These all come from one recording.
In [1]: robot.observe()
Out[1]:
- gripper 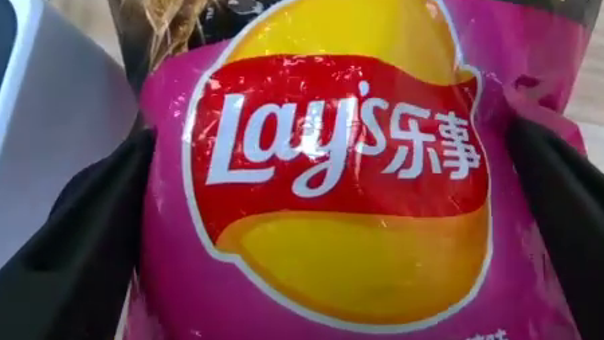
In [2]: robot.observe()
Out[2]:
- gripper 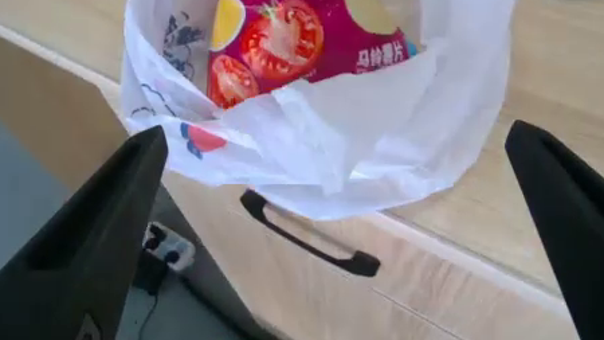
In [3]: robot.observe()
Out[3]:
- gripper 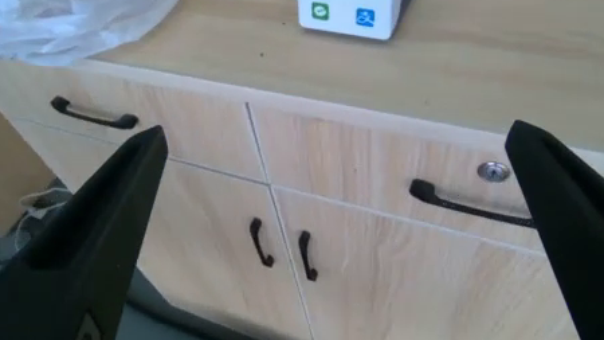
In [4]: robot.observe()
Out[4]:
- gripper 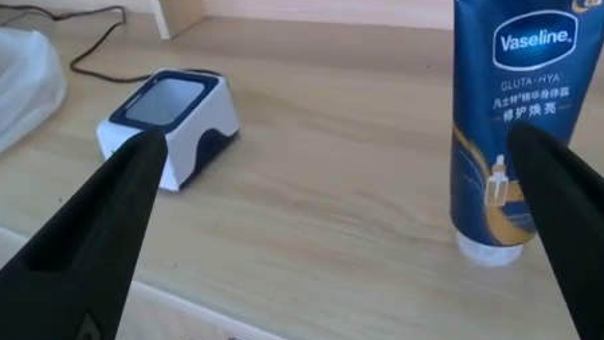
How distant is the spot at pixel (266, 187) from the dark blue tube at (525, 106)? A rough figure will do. 0.24 m
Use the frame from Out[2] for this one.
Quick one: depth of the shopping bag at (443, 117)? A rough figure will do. 0.25 m
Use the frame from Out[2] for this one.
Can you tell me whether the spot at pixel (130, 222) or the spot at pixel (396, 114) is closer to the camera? The spot at pixel (130, 222)
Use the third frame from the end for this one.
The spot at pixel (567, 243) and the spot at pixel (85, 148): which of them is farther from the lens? The spot at pixel (85, 148)
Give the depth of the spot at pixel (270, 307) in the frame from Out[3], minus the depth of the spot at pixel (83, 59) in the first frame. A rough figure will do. 0.77 m
